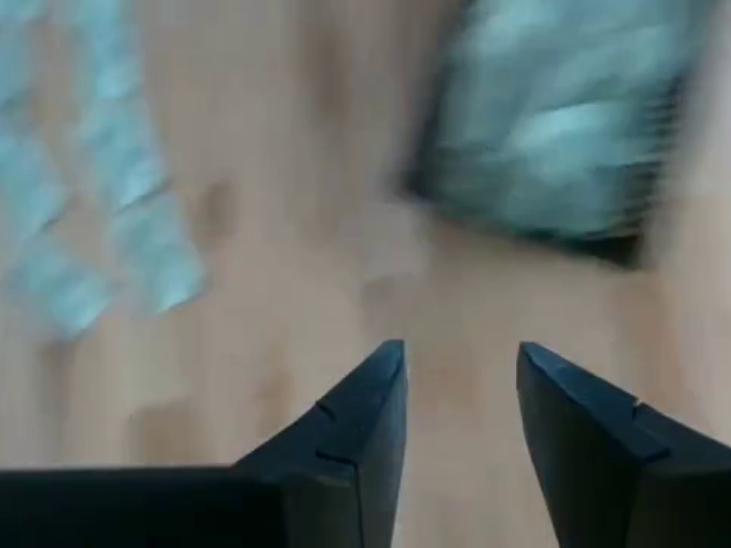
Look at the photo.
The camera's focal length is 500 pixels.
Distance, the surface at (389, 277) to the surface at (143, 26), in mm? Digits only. 210
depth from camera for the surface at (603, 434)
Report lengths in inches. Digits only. 2.5
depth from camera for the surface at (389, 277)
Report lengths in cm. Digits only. 26.1
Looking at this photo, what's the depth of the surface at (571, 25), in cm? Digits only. 19.9
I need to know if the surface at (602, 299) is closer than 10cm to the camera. No
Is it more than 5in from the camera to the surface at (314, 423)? No
